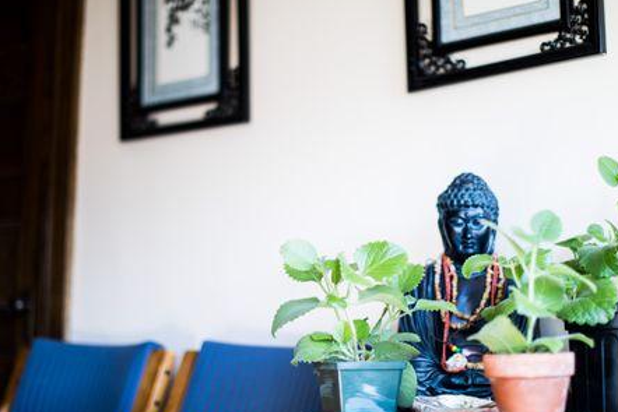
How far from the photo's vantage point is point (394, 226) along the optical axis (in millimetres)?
2599

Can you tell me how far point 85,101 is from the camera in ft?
11.3

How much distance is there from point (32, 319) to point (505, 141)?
186 cm

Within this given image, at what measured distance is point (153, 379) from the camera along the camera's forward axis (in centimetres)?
287

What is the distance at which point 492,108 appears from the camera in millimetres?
2440

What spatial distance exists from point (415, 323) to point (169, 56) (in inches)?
57.4

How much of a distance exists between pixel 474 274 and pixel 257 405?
0.74m

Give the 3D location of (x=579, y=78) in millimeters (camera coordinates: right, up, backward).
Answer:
(653, 307, -2298)

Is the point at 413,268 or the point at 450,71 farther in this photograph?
the point at 450,71

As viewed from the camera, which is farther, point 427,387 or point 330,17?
point 330,17

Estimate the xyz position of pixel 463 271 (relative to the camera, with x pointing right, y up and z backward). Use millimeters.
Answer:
(312, -133, -1924)

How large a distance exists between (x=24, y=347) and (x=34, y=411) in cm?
41

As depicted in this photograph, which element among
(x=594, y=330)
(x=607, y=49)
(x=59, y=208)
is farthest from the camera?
(x=59, y=208)

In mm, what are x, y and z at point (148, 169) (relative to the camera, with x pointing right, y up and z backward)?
(-538, 122, -3225)

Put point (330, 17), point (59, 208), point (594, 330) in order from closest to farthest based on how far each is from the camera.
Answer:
point (594, 330) → point (330, 17) → point (59, 208)

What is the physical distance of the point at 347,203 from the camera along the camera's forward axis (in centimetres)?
271

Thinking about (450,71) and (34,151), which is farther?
(34,151)

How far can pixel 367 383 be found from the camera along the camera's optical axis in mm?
1833

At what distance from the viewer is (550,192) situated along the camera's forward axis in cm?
233

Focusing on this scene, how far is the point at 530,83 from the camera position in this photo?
7.80 feet

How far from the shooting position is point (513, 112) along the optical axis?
94.6 inches

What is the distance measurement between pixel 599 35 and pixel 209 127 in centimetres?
130

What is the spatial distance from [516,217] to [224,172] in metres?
1.02
